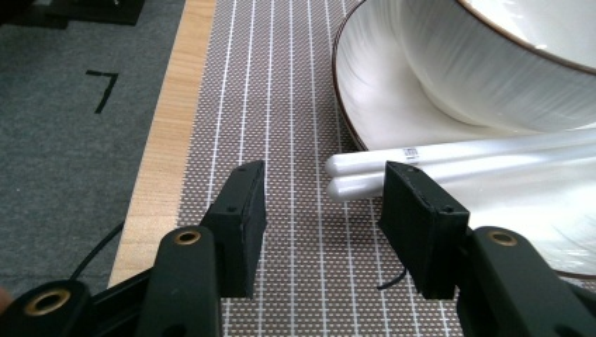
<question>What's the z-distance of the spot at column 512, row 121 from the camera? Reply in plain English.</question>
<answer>The spot at column 512, row 121 is at a depth of 0.117 meters.</answer>
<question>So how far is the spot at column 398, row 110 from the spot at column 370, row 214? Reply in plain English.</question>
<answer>The actual distance between the spot at column 398, row 110 and the spot at column 370, row 214 is close to 0.066 meters.</answer>
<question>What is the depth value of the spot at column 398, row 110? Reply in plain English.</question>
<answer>The spot at column 398, row 110 appears at a camera distance of 0.174 meters.</answer>
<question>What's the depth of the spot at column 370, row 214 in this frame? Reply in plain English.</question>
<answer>The distance between the camera and the spot at column 370, row 214 comes out to 0.145 meters.</answer>
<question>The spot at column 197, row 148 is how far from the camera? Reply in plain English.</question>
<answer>In this image, the depth of the spot at column 197, row 148 is roughly 0.152 meters.</answer>
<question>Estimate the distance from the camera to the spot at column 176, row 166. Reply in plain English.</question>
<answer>The camera sees the spot at column 176, row 166 at a depth of 0.146 meters.</answer>
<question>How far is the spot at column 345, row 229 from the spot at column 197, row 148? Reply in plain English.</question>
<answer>The vector from the spot at column 345, row 229 to the spot at column 197, row 148 has a length of 0.082 meters.</answer>
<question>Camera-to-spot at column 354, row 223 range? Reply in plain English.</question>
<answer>The camera sees the spot at column 354, row 223 at a depth of 0.142 meters.</answer>
